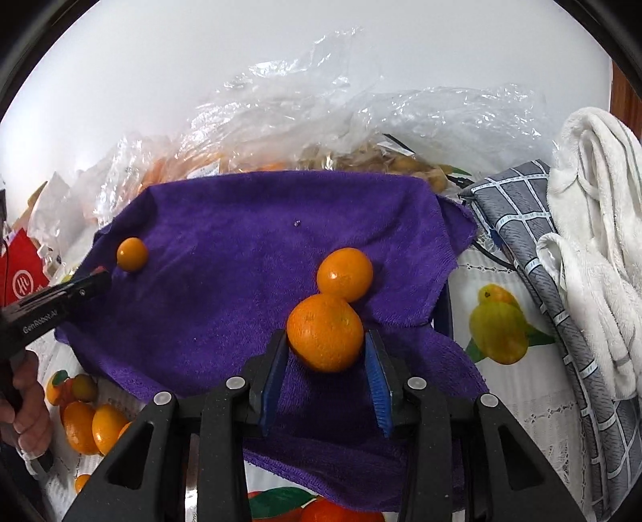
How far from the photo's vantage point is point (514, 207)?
0.155m

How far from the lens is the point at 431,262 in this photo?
134 millimetres

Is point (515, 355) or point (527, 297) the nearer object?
point (515, 355)

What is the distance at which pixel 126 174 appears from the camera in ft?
0.808

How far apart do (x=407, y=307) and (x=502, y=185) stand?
15.5cm

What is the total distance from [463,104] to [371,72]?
0.093 metres

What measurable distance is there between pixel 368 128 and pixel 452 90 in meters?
0.084

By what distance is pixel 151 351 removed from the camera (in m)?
0.136

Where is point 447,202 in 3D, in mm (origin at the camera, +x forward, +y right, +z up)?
(188, 104, 61)

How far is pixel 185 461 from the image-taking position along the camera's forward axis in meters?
0.052

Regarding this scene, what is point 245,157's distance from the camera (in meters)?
0.234

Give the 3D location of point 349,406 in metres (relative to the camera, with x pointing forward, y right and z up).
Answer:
(0.110, 0.012, -0.066)

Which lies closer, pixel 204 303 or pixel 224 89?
pixel 204 303

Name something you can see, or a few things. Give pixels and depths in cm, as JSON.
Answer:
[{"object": "large dimpled orange mandarin", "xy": [325, 332], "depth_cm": 10.5}, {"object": "smaller smooth orange fruit", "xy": [345, 274], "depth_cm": 13.8}]

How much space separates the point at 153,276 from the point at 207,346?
0.328 ft

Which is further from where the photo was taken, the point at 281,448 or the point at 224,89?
the point at 224,89

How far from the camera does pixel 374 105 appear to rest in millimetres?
175

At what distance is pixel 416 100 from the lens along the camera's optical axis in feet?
0.521
